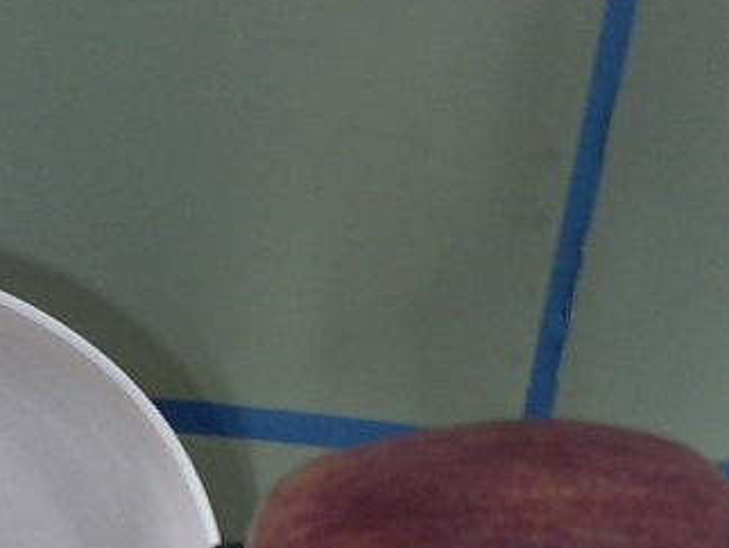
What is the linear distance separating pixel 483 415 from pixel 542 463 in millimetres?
193

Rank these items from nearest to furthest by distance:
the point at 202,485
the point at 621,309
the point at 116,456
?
the point at 116,456, the point at 202,485, the point at 621,309

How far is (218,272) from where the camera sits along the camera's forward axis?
0.986ft

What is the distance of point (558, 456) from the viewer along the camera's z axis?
0.427 ft

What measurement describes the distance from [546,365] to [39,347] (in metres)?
0.147

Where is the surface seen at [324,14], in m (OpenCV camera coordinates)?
(-0.011, -0.072, 0.301)

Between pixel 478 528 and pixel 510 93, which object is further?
pixel 510 93

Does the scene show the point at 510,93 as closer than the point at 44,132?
No

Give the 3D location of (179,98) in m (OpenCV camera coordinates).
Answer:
(-0.050, -0.048, 0.295)

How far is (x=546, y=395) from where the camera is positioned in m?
0.323

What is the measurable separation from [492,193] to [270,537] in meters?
0.198

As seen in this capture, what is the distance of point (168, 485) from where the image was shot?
0.915 feet

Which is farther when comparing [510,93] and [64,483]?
[510,93]

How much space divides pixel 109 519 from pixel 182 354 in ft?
0.162

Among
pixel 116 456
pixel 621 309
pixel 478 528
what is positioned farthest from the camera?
pixel 621 309

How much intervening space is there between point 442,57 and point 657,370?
0.118 m

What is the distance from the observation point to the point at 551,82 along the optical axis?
0.315 meters

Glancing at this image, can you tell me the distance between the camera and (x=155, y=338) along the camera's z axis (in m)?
0.298

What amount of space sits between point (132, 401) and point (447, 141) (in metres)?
0.116

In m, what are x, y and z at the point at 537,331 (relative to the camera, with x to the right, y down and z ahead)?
(0.053, 0.018, 0.321)

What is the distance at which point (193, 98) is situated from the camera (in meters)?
0.296

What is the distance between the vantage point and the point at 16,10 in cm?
28.5

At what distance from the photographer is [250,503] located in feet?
1.008
